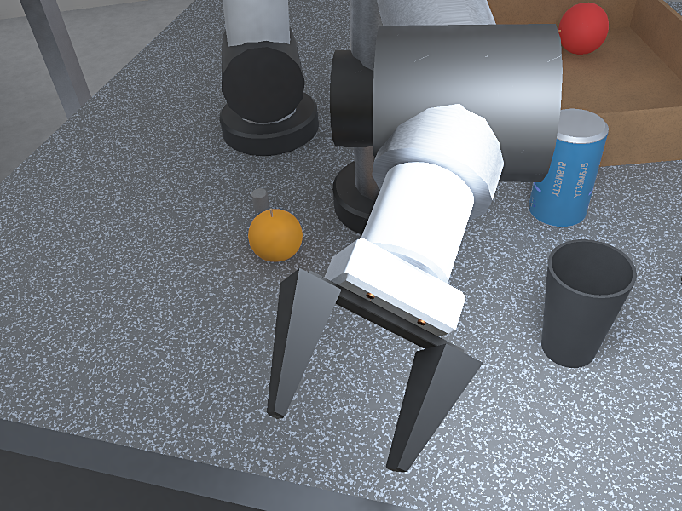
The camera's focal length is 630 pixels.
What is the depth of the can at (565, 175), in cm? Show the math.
Real size ≈ 13.1 cm
Endpoints: (552, 225), (583, 110)
Size in pixels = √((583 − 552)² + (225 − 110)²) = 119 px
Depth = focal length × real size / size in pixels = 630 × 13.1 / 119 = 69.4 cm
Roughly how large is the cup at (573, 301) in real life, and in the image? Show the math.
Real size ≈ 11.7 cm
Endpoints: (546, 354), (605, 243)
Size in pixels = √((605 − 546)² + (354 − 243)²) = 126 px
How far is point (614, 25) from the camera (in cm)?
109.4
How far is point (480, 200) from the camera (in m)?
0.395
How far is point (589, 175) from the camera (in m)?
0.679
